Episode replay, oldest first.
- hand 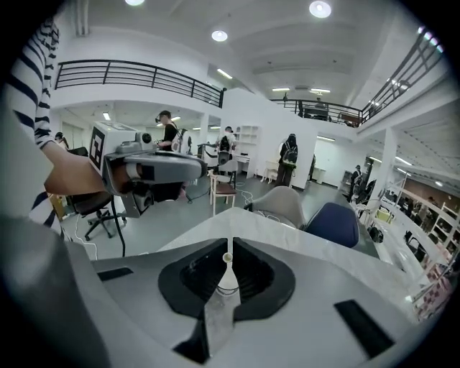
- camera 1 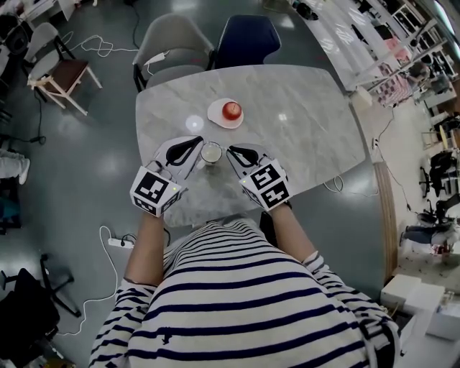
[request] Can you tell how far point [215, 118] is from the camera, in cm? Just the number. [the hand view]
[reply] 423
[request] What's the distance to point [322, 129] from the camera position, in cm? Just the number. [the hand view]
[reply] 325
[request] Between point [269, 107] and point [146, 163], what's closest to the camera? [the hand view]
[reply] point [146, 163]
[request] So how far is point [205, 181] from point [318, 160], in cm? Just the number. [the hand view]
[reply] 501
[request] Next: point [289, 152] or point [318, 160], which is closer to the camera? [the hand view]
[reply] point [289, 152]
